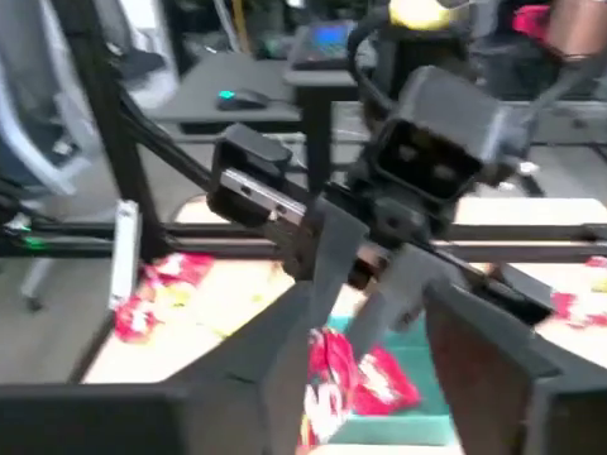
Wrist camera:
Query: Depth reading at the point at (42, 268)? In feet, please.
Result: 6.1
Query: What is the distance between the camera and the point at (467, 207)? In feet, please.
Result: 2.4
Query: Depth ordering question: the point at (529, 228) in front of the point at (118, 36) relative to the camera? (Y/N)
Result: Y
